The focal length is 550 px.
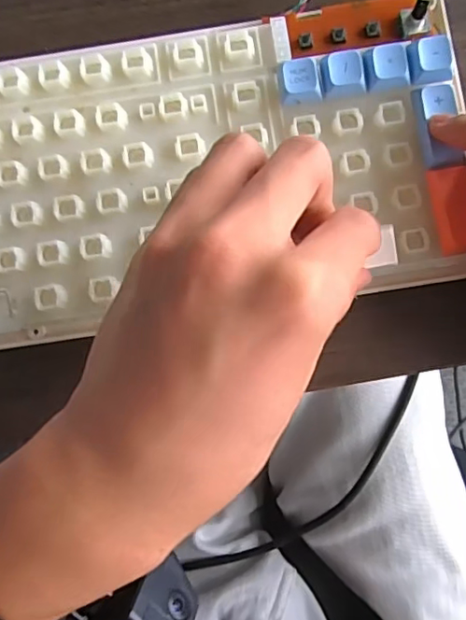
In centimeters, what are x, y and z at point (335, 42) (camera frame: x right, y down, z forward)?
(4.7, -12.2, 24.4)

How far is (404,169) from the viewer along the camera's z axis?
0.231 m

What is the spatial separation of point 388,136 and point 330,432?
0.187 m

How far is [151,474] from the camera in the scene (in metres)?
0.154

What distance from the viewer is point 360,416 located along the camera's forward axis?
1.108ft

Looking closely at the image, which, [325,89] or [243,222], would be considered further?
[325,89]

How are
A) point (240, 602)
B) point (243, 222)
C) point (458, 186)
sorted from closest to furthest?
point (243, 222) < point (458, 186) < point (240, 602)

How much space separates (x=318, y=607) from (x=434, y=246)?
236 millimetres

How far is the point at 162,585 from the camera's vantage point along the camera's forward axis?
8.17 inches

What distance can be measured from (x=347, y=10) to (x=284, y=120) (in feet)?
0.199

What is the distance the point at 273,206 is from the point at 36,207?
130 millimetres

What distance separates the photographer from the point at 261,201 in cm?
15.6

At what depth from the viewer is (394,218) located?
230mm

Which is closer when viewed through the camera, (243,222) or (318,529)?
(243,222)

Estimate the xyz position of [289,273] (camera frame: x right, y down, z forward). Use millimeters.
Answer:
(15, -10, 144)

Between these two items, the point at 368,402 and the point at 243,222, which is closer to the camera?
the point at 243,222

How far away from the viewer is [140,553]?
0.534 feet

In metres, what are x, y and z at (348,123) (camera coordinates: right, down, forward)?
(0.051, -0.082, 0.235)

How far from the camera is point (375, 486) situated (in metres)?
0.333

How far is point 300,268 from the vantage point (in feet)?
0.473

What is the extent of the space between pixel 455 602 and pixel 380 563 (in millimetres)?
54

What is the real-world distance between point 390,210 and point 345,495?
18.9 cm

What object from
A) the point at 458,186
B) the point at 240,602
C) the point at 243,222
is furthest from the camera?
the point at 240,602
